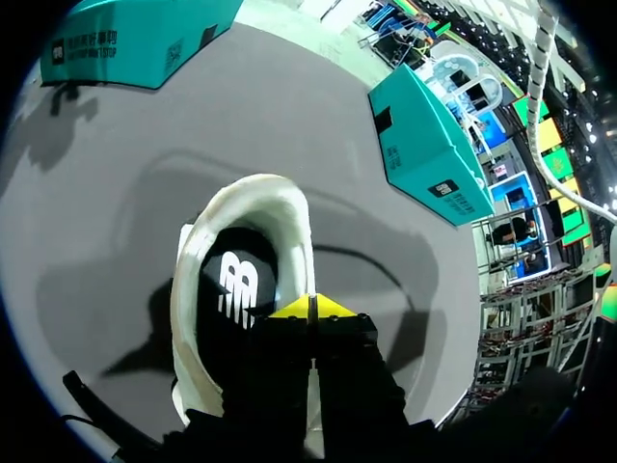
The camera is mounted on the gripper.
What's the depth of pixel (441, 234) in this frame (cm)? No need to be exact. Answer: Pixel (441, 234) sits about 43 centimetres away.
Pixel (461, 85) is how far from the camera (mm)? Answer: 3459 millimetres.
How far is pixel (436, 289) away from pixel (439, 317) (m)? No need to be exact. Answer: Roughly 0.06 metres in a straight line.
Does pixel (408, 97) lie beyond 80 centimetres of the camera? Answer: No.
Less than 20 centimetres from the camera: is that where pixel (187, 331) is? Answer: Yes.
